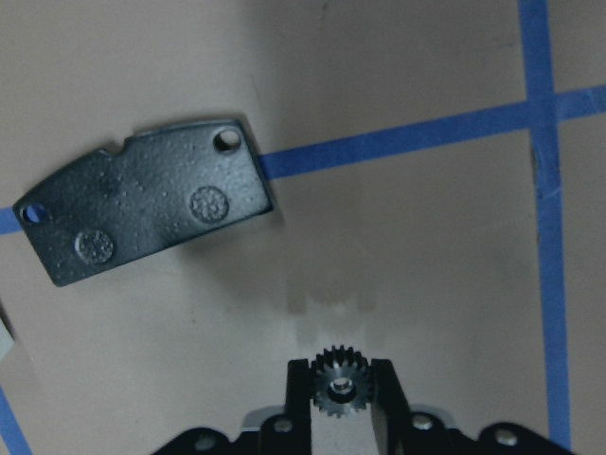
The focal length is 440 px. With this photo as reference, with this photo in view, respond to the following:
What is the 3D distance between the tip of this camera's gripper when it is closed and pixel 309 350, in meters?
0.029

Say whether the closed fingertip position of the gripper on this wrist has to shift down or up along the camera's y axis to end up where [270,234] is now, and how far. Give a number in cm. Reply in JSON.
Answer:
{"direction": "up", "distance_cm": 5.5}

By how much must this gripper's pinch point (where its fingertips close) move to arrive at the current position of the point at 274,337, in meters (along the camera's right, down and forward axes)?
(-0.026, -0.012, 0.025)

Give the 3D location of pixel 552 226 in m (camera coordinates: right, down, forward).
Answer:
(0.098, -0.001, 0.174)

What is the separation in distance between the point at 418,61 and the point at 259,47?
5.6 centimetres

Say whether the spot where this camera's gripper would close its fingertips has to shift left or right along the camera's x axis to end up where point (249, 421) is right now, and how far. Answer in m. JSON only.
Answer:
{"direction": "left", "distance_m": 0.037}

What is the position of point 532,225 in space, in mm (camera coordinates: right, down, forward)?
(90, -2, 174)

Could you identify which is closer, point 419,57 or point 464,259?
point 419,57

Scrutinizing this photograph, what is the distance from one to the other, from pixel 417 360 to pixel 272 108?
121 millimetres

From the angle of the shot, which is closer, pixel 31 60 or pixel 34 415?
pixel 31 60

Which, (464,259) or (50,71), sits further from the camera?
(464,259)

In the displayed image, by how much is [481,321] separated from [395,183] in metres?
0.071

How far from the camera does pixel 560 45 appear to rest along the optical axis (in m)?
0.155

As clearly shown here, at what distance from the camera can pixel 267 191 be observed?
160 mm

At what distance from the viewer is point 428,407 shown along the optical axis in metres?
0.196

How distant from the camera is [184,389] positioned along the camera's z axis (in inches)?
7.52

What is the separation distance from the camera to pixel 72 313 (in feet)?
0.590

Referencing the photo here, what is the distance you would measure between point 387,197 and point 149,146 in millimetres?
89

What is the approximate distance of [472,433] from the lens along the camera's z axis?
0.201 meters

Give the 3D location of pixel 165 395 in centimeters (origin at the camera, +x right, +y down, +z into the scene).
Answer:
(-6.1, 7.3, 19.2)

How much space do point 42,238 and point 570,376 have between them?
0.225 m

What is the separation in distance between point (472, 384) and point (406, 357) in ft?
0.108

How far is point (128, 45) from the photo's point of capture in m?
0.152

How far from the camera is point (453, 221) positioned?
172mm

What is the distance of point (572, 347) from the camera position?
18.9 cm
